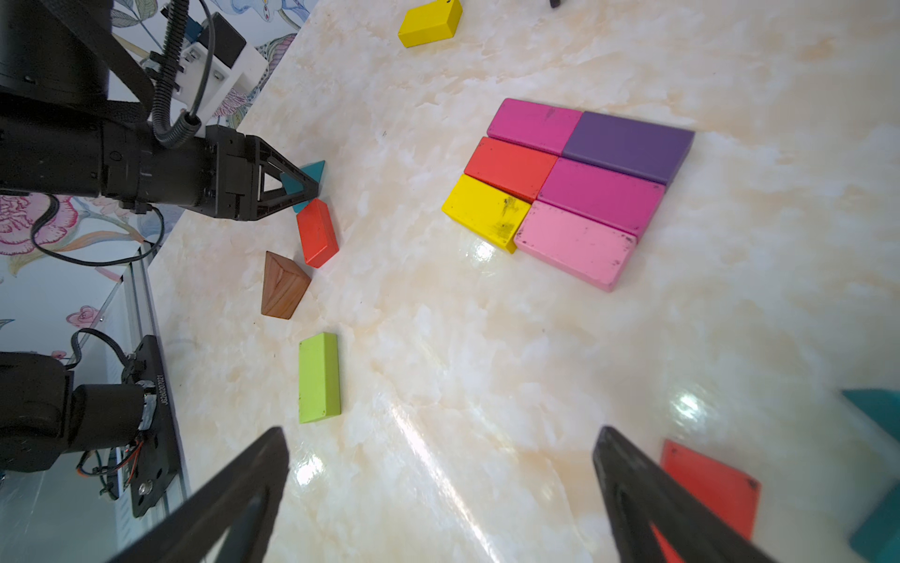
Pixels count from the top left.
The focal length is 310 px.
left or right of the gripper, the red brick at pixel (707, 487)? Right.
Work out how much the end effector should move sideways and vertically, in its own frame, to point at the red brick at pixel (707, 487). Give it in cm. It's 10.7 centimetres right and 4.2 centimetres down.
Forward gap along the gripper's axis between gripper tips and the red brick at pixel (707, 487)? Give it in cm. Around 1.5 centimetres to go.
